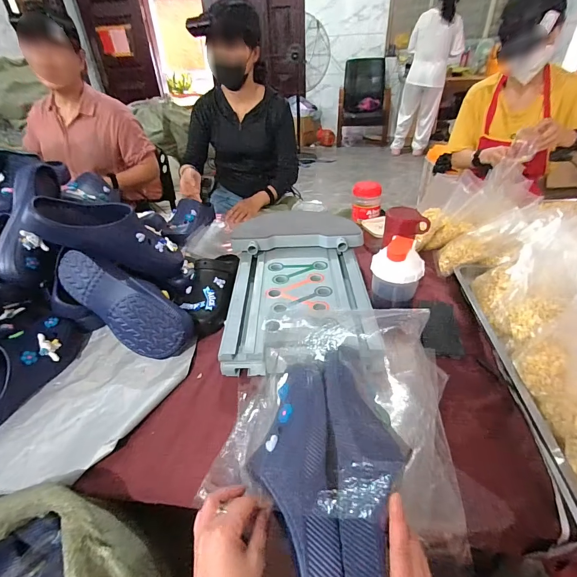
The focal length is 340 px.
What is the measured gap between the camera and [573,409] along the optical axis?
44.8 centimetres

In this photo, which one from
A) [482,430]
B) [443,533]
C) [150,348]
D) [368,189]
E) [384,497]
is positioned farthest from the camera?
[368,189]

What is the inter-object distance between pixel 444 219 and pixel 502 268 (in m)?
0.24

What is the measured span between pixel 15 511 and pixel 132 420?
177 millimetres

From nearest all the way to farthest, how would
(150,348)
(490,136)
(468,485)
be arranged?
(468,485), (150,348), (490,136)

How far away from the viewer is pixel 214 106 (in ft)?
4.33

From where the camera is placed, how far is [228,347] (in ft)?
2.03

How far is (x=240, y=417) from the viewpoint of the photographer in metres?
0.55

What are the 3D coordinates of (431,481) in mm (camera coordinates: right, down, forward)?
(199, 270, 467)

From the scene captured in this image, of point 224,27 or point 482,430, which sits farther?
point 224,27

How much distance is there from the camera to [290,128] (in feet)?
4.68

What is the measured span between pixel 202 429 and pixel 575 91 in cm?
160.4

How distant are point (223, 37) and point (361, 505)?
1.34m

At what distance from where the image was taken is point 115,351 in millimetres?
731

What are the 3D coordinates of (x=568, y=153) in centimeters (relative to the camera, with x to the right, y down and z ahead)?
(97.9, -47.0, 117.0)

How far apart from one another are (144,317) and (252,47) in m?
1.05

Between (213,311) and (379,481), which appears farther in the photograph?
(213,311)

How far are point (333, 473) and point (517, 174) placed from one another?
1097mm

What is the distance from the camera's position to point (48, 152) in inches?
56.46

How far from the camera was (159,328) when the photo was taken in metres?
0.67

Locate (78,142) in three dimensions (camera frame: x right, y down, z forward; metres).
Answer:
(-0.870, -0.603, 1.387)

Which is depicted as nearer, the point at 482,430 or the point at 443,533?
the point at 443,533

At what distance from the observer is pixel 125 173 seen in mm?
1412
